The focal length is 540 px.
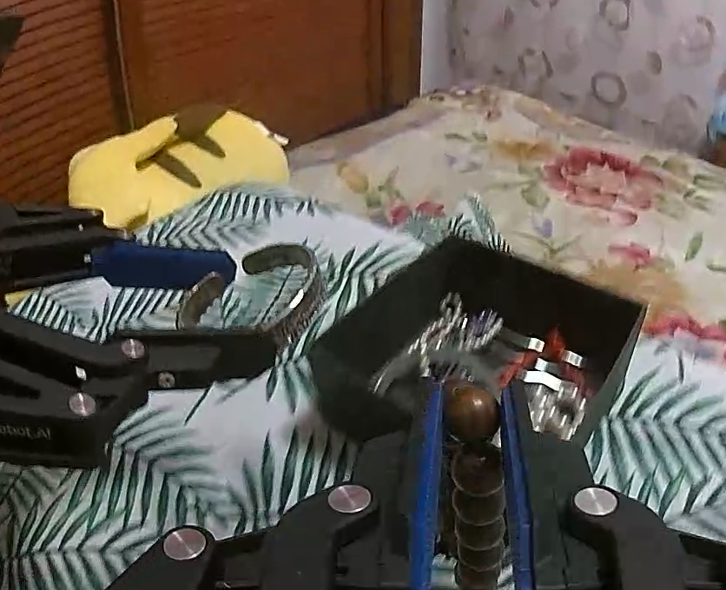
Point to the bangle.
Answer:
(293, 288)

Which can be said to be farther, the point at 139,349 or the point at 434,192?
the point at 434,192

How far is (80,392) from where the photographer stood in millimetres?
119

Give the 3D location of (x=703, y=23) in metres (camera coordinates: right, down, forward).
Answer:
(1.180, -0.983, 1.448)

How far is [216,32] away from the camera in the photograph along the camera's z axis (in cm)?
96.4

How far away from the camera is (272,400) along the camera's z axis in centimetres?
30.5

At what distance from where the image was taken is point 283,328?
0.17m

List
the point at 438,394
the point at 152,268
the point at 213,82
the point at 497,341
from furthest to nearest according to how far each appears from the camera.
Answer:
the point at 213,82 > the point at 497,341 > the point at 152,268 > the point at 438,394

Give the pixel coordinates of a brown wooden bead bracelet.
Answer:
(475, 496)

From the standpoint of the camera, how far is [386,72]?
1.41m

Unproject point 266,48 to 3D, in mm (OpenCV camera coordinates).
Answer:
(-231, -529, 1076)

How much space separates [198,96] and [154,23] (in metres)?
0.19

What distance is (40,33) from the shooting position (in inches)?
28.41

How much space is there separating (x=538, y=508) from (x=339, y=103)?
135.9cm

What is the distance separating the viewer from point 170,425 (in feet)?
0.96

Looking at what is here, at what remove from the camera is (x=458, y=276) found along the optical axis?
32.8 centimetres

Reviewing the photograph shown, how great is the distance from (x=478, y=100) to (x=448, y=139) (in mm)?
266

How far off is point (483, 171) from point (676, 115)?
1154mm

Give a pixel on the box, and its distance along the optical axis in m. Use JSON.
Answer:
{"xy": [353, 348], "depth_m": 0.282}

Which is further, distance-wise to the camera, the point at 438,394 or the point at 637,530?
the point at 438,394
